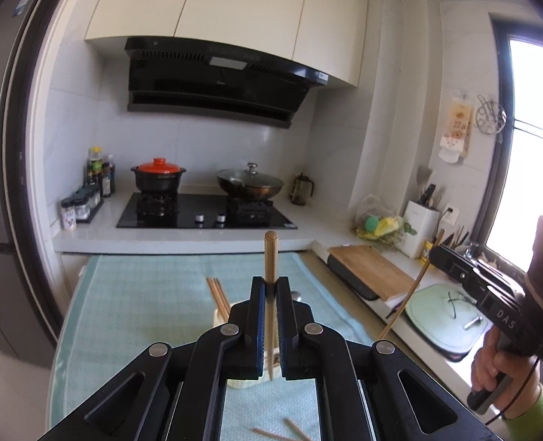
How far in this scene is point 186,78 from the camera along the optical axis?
2.788 ft

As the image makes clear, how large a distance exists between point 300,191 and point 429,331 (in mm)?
1055

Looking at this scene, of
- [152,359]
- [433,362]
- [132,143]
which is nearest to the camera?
[152,359]

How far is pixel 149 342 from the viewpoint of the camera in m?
0.404

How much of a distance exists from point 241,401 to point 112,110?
130.9 centimetres

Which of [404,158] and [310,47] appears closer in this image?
[310,47]

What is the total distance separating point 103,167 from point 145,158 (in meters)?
0.240

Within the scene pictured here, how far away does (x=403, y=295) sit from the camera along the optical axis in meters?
0.621

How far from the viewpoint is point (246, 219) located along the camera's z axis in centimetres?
100.3

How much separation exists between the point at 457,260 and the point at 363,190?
98.9 cm

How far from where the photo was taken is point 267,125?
126.7 centimetres

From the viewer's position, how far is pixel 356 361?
6.6cm

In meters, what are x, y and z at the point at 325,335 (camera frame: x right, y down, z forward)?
(0.019, 0.041, 0.073)

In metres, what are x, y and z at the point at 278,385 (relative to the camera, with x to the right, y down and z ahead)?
(0.015, 0.333, 0.383)

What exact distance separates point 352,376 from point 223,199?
119.0cm

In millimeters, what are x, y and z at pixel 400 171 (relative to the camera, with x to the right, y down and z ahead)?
(626, -239, 985)

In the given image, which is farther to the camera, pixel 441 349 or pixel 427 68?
pixel 427 68

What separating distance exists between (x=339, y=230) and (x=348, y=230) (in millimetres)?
61

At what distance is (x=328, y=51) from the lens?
0.839 m

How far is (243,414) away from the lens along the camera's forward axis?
30.4 cm

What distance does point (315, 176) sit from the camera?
132.2 centimetres

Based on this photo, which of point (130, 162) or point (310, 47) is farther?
point (130, 162)

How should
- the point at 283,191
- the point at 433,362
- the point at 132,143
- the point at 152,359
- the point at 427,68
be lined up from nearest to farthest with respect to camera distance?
the point at 152,359, the point at 433,362, the point at 427,68, the point at 132,143, the point at 283,191
